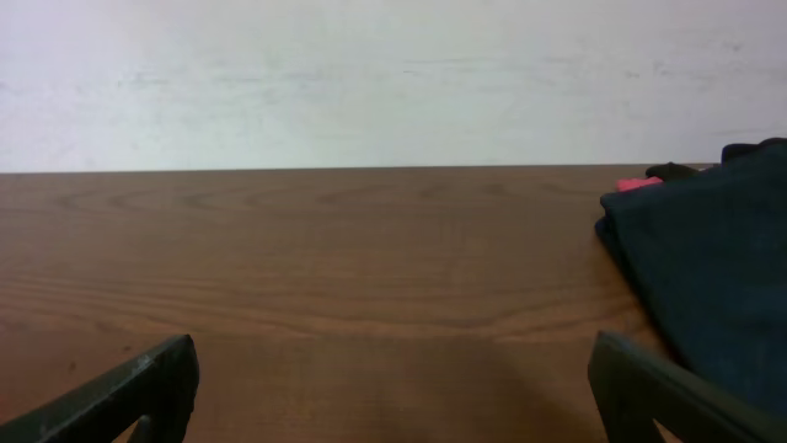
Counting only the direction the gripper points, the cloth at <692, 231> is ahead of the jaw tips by 0.238 m.
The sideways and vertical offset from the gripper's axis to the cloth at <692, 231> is 0.262 m right and 0.081 m down.
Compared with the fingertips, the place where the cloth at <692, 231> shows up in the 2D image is higher.
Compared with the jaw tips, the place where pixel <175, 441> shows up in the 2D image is lower.
